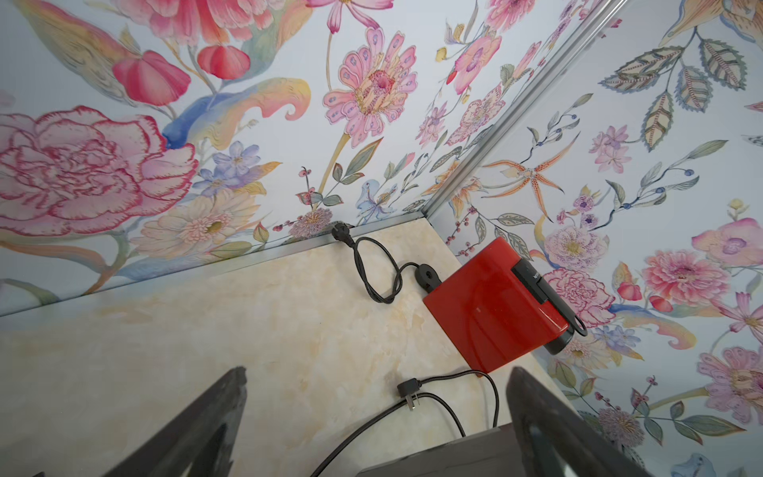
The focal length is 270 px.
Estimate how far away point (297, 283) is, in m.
0.446
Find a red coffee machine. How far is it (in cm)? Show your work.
Pixel: (499, 310)
Opposite edges: (460, 352), (547, 282)
Span in pixels = √((547 - 460)² + (352 - 282)²) = 112 px
Actual span ≈ 21.2 cm
Depth = focal length · actual span / span in pixels = 270 · 21.2 / 112 = 51.1 cm
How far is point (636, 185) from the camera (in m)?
0.575
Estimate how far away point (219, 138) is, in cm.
26.6
